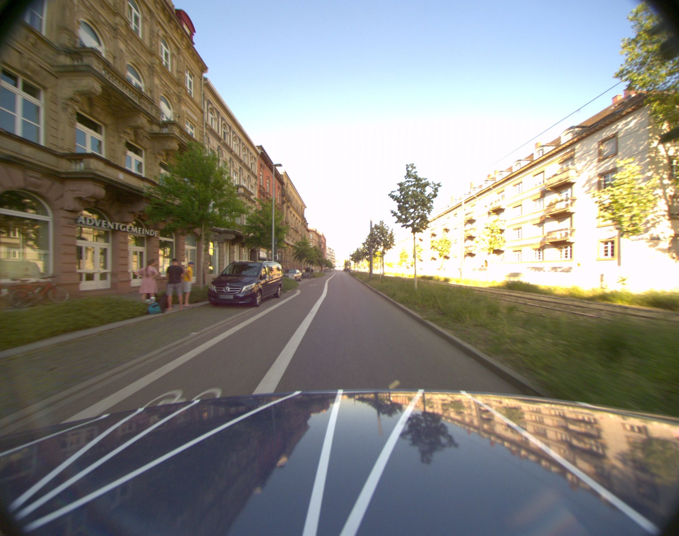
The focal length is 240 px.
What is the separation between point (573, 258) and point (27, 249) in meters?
40.6

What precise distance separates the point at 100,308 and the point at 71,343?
1.55 meters

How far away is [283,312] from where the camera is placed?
9.31 metres

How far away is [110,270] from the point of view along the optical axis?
38.3 ft

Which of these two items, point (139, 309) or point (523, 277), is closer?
point (139, 309)

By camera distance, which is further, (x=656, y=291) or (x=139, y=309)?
(x=656, y=291)

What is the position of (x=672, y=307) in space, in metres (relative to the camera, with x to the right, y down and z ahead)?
(11.56, 1.29, 8.31)

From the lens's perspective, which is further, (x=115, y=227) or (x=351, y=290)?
(x=351, y=290)

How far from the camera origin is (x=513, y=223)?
3445 centimetres

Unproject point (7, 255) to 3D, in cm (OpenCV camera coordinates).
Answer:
(-1146, -54, 820)

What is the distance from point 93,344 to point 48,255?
7603mm

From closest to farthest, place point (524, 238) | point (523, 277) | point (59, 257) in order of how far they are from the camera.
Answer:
point (59, 257) → point (523, 277) → point (524, 238)

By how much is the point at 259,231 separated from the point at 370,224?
11926mm

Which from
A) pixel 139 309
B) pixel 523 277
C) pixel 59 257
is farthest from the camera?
pixel 523 277

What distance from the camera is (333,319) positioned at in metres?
7.87

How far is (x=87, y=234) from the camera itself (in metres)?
12.7

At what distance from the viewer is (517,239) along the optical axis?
3358cm

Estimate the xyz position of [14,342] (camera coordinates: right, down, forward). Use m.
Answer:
(-6.03, 1.32, 4.40)

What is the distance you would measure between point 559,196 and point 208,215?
35.7 m

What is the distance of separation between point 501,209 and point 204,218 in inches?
1630

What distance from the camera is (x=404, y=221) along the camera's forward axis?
10515 mm

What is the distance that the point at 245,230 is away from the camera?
19545 mm

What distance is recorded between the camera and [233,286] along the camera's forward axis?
896cm
